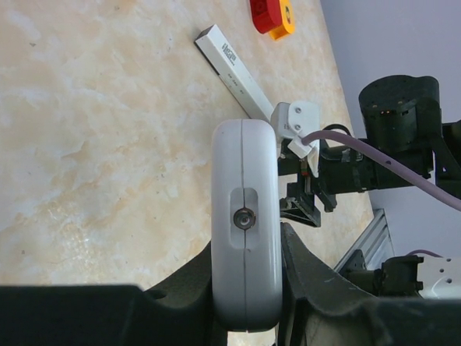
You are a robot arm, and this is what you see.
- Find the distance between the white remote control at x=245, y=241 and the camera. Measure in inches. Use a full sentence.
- The white remote control at x=245, y=241 has a depth from the camera of 3.5 in.
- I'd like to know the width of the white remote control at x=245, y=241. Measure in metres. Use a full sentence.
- Measured across, the white remote control at x=245, y=241 comes to 0.018 m.
